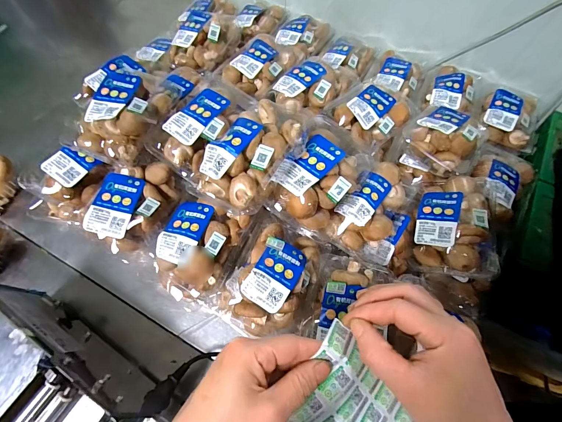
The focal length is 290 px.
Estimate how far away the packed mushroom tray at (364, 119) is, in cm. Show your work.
Endpoints: (348, 90), (395, 133)
Actual span ~ 12.1 cm
Span in pixels = sqrt((395 - 348)**2 + (133 - 90)**2) = 64 px
Distance from the camera = focal length * actual span / span in pixels = 290 * 12.1 / 64 = 54.8 cm
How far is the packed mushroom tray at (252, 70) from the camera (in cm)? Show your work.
Endpoints: (226, 81), (271, 37)
Actual span ~ 13.5 cm
Span in pixels = sqrt((271 - 226)**2 + (81 - 37)**2) = 63 px
Distance from the camera = focal length * actual span / span in pixels = 290 * 13.5 / 63 = 62.1 cm
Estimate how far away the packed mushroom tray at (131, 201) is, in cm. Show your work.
Endpoints: (161, 162), (100, 239)
Actual span ~ 15.8 cm
Span in pixels = sqrt((161 - 100)**2 + (239 - 162)**2) = 98 px
Distance from the camera = focal length * actual span / span in pixels = 290 * 15.8 / 98 = 46.8 cm
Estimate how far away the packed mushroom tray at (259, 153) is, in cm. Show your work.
Endpoints: (275, 103), (219, 201)
Actual span ~ 15.2 cm
Span in pixels = sqrt((275 - 219)**2 + (201 - 103)**2) = 113 px
Distance from the camera = focal length * actual span / span in pixels = 290 * 15.2 / 113 = 39.0 cm
